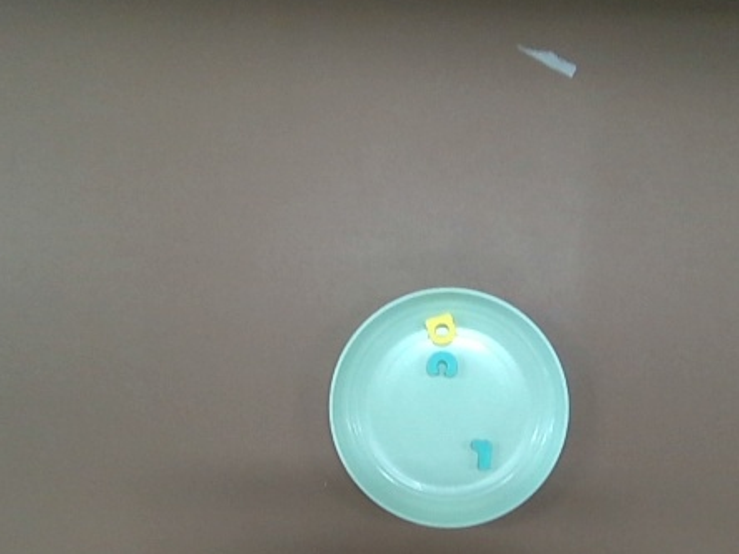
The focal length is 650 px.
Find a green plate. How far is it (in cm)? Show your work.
Position in the image: (450, 430)
Edge pixels: (330, 407), (568, 407)
Span in the image = 568 - 330 = 238 px
True span ≈ 19.6 cm
Distance = focal length · true span / span in the image = 650 · 19.6 / 238 = 53.5 cm
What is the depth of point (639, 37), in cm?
55.5
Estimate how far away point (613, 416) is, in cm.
55.1
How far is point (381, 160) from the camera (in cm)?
56.3
